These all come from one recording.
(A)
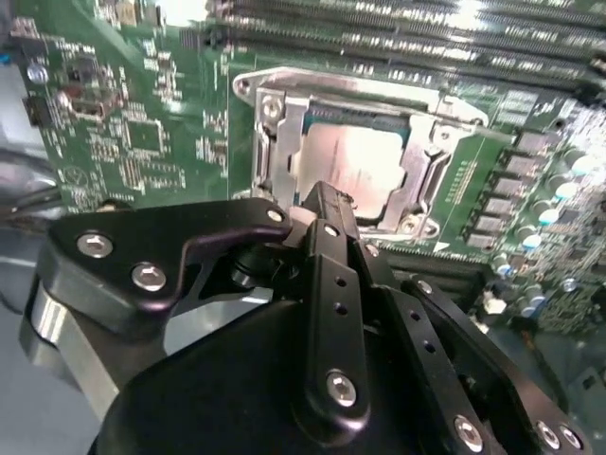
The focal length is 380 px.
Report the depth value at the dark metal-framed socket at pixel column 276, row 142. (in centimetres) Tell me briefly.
About 15.9 cm from the camera.
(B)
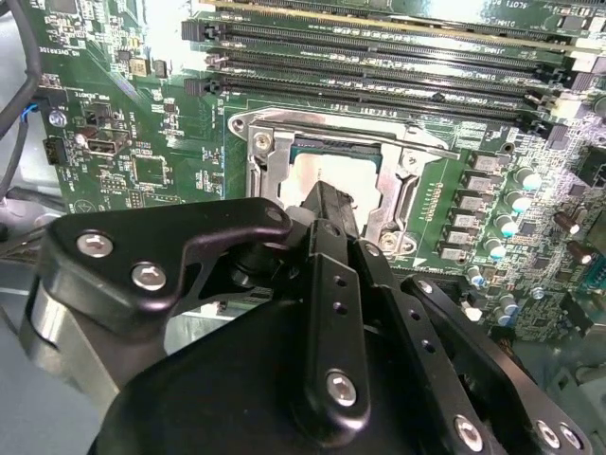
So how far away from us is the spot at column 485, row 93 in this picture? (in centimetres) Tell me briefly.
Roughly 16.0 cm from the viewpoint.
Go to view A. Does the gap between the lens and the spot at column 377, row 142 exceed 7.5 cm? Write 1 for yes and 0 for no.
1
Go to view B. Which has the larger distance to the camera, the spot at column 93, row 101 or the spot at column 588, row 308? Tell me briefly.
Looks like the spot at column 588, row 308.
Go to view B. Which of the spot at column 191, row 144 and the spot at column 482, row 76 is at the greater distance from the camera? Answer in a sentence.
It would be the spot at column 191, row 144.
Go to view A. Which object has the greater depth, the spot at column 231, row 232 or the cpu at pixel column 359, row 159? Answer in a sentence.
It would be the cpu at pixel column 359, row 159.
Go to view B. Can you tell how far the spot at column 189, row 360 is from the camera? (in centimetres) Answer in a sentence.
The depth is 6.3 cm.
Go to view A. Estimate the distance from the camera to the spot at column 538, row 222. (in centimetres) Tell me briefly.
17.7 cm from the camera.
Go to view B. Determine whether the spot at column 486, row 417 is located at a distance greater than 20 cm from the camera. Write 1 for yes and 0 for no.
0
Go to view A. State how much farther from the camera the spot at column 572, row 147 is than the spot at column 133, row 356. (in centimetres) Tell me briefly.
by 8.7 cm
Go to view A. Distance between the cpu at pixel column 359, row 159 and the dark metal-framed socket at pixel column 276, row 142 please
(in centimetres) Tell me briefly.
About 3.6 cm apart.
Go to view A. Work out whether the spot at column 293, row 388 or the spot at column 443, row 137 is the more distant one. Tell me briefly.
Probably the spot at column 443, row 137.
